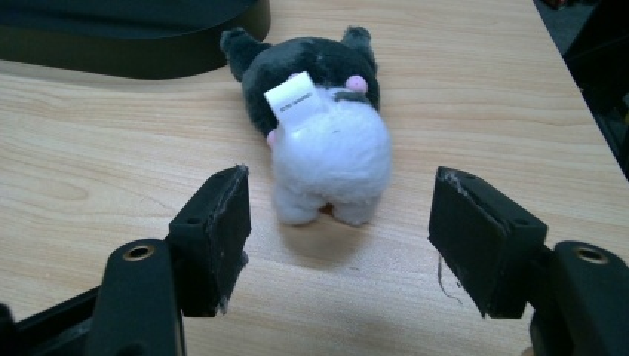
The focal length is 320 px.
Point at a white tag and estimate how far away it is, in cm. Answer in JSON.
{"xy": [294, 100], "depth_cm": 11.8}
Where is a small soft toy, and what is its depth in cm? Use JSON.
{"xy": [331, 144], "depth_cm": 11.7}
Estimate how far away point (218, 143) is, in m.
0.185
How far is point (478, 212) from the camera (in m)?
0.076
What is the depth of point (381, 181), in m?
0.129
